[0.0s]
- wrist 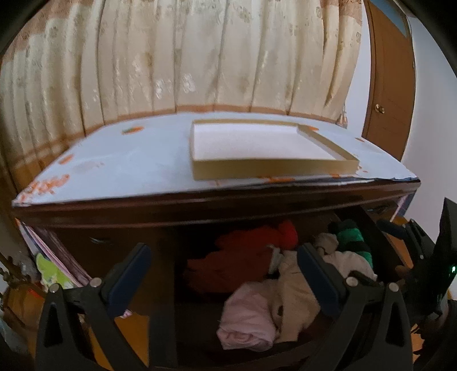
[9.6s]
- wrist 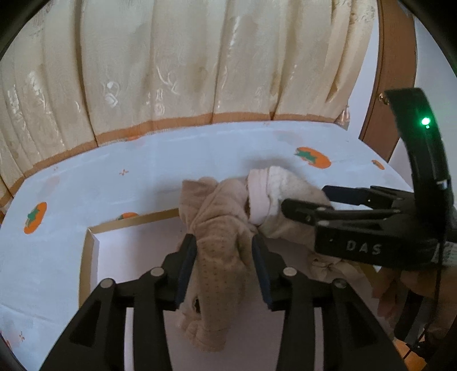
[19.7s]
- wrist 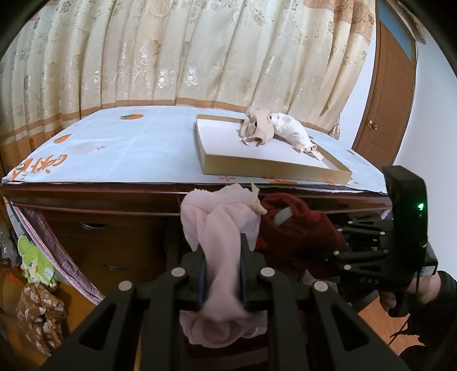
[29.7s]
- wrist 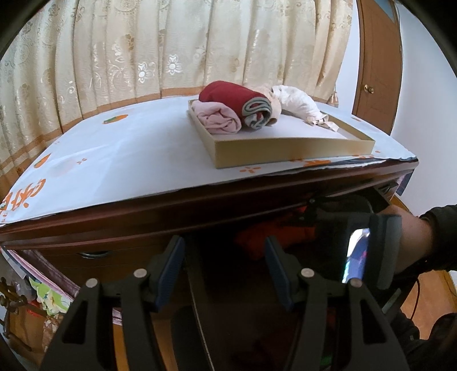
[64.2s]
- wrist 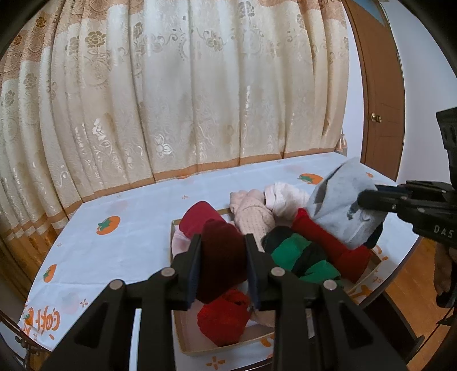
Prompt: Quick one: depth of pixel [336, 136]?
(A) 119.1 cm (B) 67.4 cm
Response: B

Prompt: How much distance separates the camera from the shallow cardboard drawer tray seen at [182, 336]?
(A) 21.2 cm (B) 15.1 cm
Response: B

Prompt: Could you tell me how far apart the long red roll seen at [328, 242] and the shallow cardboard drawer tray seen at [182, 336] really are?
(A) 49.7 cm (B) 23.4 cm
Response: B

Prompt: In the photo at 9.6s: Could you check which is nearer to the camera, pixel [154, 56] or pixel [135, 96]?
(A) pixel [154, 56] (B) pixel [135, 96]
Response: A

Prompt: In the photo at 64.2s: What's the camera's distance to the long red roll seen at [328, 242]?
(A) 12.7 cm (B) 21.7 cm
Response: B

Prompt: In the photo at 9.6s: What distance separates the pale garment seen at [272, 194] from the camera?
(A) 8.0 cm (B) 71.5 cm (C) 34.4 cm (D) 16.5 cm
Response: D

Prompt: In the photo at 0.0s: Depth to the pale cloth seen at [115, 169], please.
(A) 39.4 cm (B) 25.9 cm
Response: B

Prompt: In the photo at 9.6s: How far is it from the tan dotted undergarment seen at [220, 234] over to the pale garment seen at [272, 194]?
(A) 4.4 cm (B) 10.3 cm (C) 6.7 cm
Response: C

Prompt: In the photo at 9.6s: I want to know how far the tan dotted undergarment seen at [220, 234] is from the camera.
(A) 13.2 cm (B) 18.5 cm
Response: A

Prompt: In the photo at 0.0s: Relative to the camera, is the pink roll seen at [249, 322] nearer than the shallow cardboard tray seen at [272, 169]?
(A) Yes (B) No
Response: A

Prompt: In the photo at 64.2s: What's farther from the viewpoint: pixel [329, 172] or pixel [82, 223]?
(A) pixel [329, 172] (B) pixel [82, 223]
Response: A

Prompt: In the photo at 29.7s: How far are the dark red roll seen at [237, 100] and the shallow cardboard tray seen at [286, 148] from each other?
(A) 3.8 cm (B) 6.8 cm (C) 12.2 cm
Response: C

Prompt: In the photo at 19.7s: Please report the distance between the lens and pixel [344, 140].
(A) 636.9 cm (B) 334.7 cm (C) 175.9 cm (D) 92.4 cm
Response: D

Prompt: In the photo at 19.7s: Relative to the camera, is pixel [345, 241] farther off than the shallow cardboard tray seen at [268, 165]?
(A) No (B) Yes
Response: A

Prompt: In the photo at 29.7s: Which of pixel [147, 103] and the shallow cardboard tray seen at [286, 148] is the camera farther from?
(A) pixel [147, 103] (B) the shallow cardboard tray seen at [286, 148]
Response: A

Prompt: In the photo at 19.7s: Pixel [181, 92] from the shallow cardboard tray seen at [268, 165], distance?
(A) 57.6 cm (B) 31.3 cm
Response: A

